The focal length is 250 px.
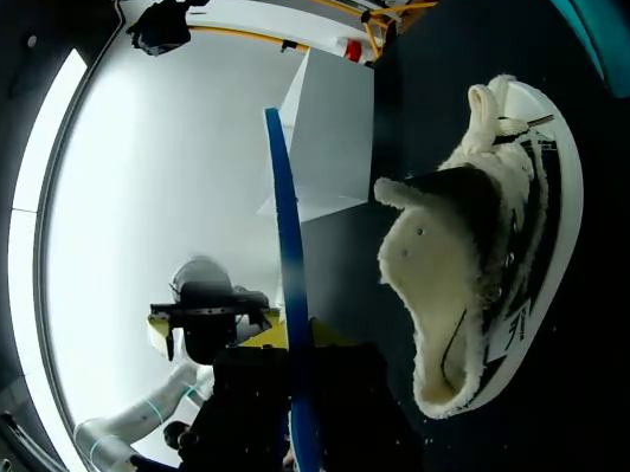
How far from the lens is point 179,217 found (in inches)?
54.73

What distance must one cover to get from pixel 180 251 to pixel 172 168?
533 mm

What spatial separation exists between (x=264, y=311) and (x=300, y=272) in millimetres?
191

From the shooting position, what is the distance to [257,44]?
1506 millimetres

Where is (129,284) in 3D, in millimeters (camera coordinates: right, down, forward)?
(-1190, 320, 1271)

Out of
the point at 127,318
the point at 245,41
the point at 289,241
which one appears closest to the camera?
the point at 289,241

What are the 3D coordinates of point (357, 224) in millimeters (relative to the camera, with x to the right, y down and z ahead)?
(72, -20, 428)

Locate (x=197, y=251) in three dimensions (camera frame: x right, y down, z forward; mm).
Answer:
(-729, 97, 1431)

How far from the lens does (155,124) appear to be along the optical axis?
1313mm

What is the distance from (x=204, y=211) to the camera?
1.442 metres

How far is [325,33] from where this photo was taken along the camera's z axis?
5.250 feet

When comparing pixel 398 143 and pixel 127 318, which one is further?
pixel 127 318

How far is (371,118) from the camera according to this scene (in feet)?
1.354

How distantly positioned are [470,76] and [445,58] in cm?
6.4

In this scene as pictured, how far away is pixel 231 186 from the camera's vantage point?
1494 millimetres

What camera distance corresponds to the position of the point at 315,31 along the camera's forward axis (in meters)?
1.581

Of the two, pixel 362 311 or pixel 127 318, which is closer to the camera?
pixel 362 311

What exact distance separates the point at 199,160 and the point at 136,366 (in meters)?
1.507

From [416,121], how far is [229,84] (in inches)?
65.13

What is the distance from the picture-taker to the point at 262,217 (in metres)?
1.561

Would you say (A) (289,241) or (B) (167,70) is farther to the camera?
(B) (167,70)

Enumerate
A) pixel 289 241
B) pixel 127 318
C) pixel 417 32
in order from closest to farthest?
pixel 289 241, pixel 417 32, pixel 127 318

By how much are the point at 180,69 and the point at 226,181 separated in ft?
3.266
